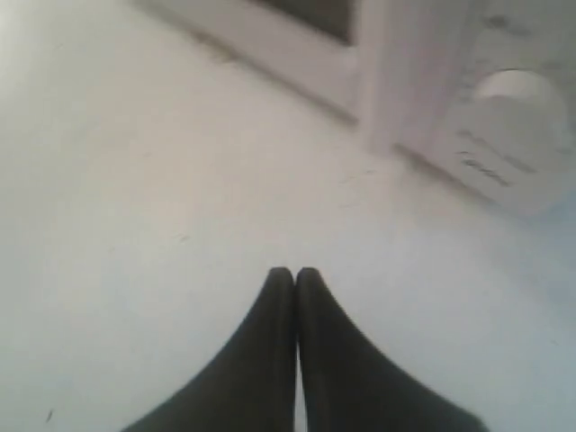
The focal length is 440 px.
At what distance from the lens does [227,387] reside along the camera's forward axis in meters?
0.069

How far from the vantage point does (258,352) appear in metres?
0.081

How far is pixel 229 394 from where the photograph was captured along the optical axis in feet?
0.220

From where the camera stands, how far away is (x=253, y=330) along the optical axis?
0.089m

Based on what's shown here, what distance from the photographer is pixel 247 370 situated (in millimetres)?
75

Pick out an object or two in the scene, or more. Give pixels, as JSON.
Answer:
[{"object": "window", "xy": [310, 13]}]
